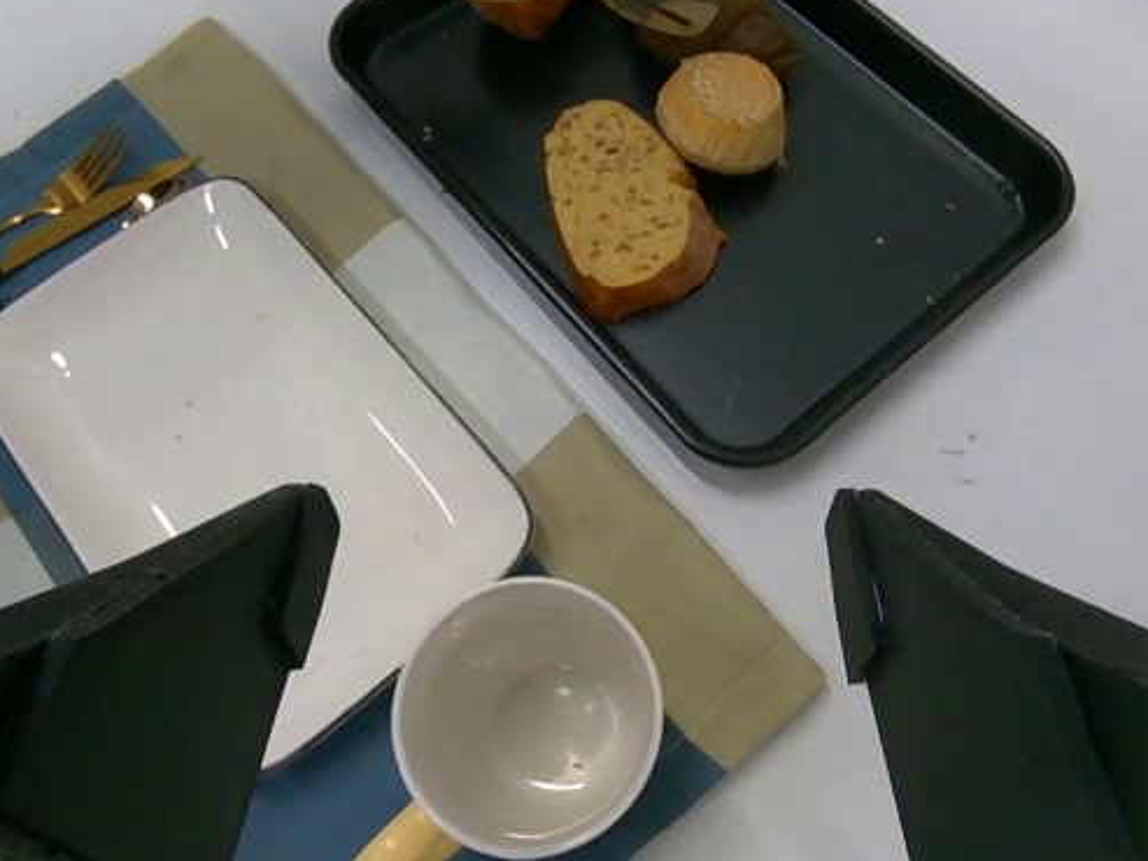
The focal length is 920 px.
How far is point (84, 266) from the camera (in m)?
0.425
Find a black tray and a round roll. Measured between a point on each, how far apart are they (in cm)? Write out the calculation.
Black tray: pixel (893, 212), depth ≈ 45.4 cm
Round roll: pixel (720, 108), depth ≈ 43.2 cm
Offset across the image ≈ 9.9 cm
Depth offset = 45.4 − 43.2 = 2.2 cm
Distance = √(offset across the image² + depth offset²) = √(9.9² + 2.2²) = 10.1 cm
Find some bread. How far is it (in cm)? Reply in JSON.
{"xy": [743, 22], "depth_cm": 47.1}
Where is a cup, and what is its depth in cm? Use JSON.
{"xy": [529, 717], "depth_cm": 35.5}
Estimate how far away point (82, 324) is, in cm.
42.1
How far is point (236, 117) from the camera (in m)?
0.481
